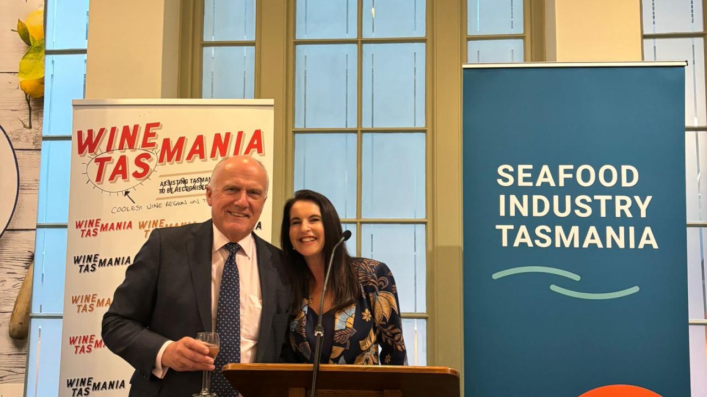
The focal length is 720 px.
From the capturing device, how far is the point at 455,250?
3994 millimetres

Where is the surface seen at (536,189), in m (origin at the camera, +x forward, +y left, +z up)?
(3.10, -0.79, 0.04)

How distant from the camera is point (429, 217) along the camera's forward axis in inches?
159

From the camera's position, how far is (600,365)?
2982 millimetres

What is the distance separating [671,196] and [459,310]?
52.9 inches

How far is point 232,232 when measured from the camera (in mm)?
2686

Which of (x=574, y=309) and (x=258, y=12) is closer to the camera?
(x=574, y=309)

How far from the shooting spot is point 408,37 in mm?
4219

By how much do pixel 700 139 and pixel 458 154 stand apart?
4.38 feet

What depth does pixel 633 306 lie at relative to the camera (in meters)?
3.00

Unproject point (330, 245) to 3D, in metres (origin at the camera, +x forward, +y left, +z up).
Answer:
(2.73, 0.09, -0.18)

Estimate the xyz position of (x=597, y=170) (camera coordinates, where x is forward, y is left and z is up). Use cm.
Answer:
(308, -104, 12)

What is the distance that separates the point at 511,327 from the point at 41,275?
2736 mm

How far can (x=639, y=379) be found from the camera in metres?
2.96

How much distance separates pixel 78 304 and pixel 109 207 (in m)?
0.47

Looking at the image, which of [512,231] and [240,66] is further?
[240,66]

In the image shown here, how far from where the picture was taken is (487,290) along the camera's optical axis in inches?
121

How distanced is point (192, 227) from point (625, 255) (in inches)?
70.1

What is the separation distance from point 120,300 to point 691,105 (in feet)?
10.5

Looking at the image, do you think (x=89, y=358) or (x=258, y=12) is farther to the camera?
(x=258, y=12)

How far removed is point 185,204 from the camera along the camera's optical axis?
3.48 metres
